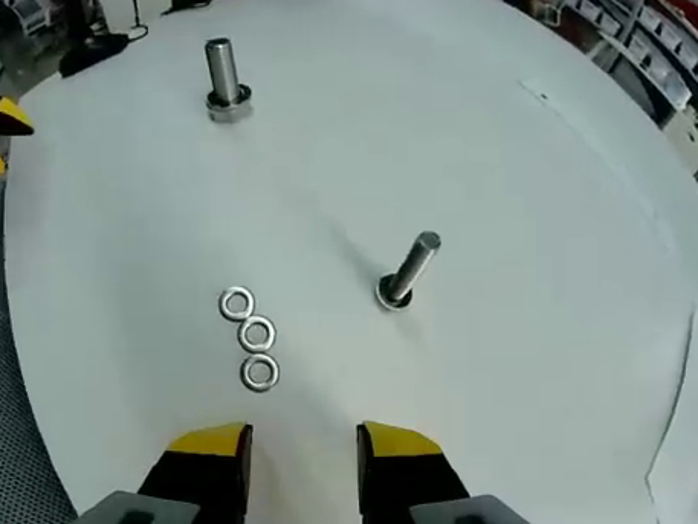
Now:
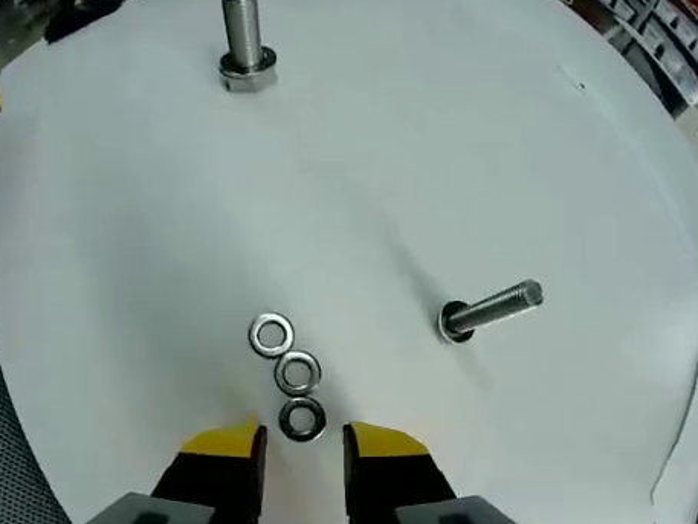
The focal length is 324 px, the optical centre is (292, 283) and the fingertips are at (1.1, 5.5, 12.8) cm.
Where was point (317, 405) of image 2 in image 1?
[273, 362]
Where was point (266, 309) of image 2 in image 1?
[234, 285]
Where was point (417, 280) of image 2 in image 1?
[362, 266]
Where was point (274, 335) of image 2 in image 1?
[238, 303]
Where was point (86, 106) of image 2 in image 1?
[97, 134]
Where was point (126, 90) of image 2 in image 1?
[129, 122]
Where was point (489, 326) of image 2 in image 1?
[413, 283]
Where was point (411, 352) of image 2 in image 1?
[357, 322]
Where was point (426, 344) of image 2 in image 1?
[370, 315]
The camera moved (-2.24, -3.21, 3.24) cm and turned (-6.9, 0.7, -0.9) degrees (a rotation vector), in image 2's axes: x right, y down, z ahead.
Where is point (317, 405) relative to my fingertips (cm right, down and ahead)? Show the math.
Match in image 1: (273, 362)
Lens distortion: small
Corrected for the turn = (273, 362) rotated by (6.9, -0.7, 0.9) degrees = (269, 321)
Shift in y = 321 − 405 = -84 px
Pixels from centre = 321 − 283 = 38 px
Depth = (focal length × move down − pixels from centre × move ahead) / shift = (324 × (-3.21) − 38 × 3.24) / (-84) = (-1040.04 − 123.12) / (-84) = -1163.16 / (-84) = 13.8 cm
Right of the camera ≈ 1.1 cm
Down from the camera ≈ 5.5 cm
From the fingertips = (right, down, depth) − fingertips = (1.1, 5.5, 13.8) − (1.1, 5.5, 12.8) = (0.0, 0.0, 1.0) cm
Is that point where the fingertips would close? maybe
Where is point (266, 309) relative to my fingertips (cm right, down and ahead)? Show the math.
Match in image 1: (234, 285)
Lens distortion: small
Corrected for the turn = (234, 285) rotated by (6.9, -0.7, 0.9) degrees = (230, 245)
Shift in y = 245 − 309 = -64 px
Pixels from centre = 245 − 283 = -38 px
Depth = (focal length × move down − pixels from centre × move ahead) / shift = (324 × (-3.21) − (-38) × 3.24) / (-64) = (-1040.04 − (-123.12)) / (-64) = -916.92 / (-64) = 14.3 cm
Right of the camera = (x − centre x) × depth / focal length = (266 − 292) × 14.3 / 324 = -1.1 cm
Down from the camera = (y − centre y) × depth / focal length = (309 − 283) × 14.3 / 324 = 1.1 cm
From the fingertips = (right, down, depth) − fingertips = (-1.1, 1.1, 14.3) − (1.1, 5.5, 12.8) = (-2.2, -4.4, 1.5) cm
Is that point where the fingertips would close? no
